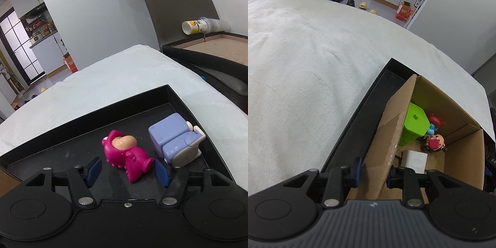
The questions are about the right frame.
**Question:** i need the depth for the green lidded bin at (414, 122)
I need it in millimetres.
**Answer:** 181

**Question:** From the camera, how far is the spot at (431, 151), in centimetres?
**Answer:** 23.0

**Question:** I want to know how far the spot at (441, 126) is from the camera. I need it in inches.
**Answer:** 8.4

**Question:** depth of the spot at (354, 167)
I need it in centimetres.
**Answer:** 11.1

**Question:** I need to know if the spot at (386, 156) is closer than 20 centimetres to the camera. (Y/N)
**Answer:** Y

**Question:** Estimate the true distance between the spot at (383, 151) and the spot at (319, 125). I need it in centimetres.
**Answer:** 11.3

